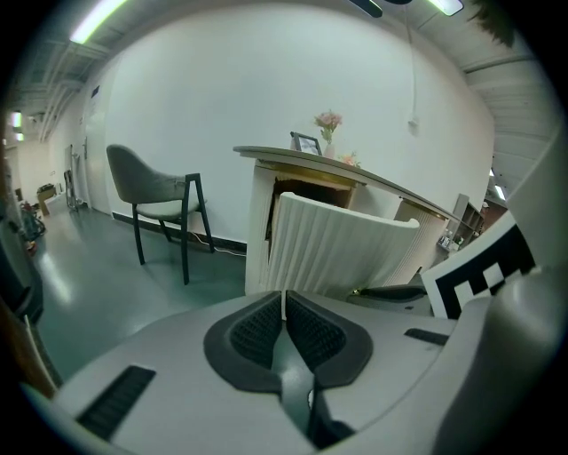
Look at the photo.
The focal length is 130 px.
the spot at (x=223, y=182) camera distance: 34.8 inches
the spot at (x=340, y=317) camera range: 2.5 inches
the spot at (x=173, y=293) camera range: 25.9 inches
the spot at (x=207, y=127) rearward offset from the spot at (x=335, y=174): 17.7 inches
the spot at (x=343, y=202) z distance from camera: 17.5 inches
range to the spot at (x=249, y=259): 23.4 inches
